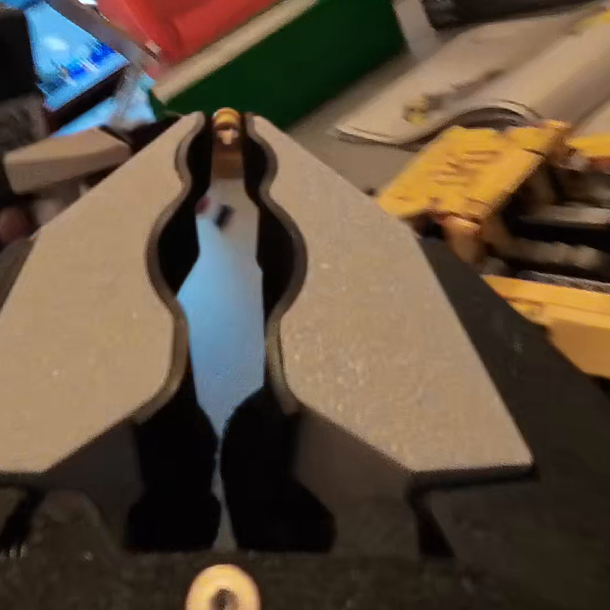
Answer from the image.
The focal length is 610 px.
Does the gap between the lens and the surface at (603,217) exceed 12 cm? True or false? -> true
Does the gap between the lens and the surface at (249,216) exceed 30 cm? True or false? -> true
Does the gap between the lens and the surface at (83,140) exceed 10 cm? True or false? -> true
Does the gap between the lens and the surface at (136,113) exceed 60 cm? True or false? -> true
